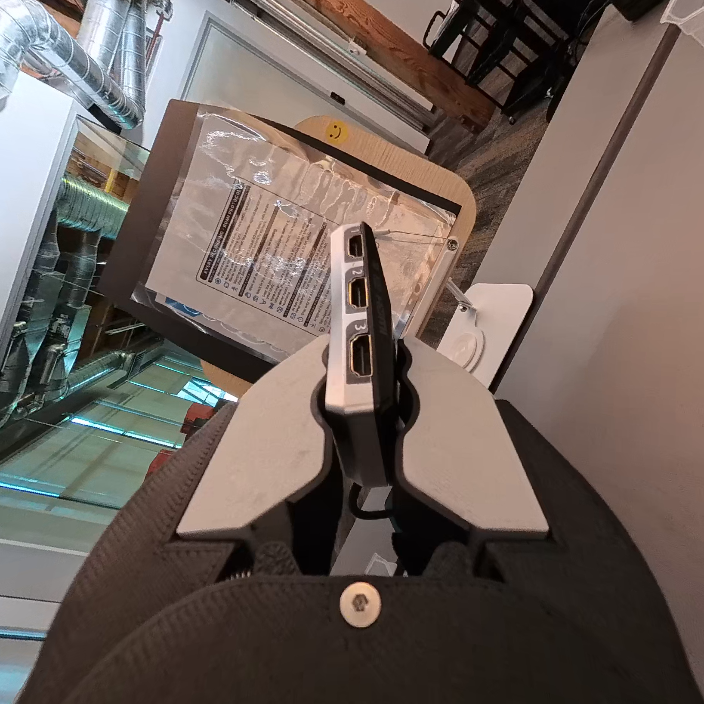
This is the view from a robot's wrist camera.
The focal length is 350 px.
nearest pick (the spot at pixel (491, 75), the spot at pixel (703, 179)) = spot at pixel (703, 179)
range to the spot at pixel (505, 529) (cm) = 6
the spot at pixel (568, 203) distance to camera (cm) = 44
